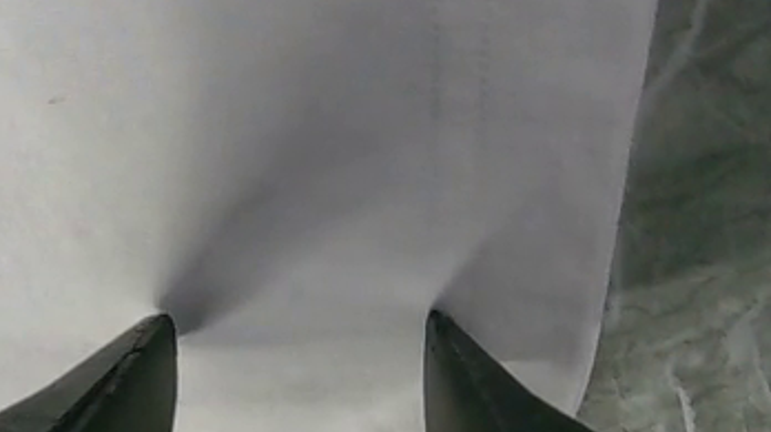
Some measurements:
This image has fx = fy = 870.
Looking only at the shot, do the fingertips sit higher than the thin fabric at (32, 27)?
no
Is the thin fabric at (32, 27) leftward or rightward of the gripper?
left
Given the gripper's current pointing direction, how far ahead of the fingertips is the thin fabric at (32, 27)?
0.014 metres
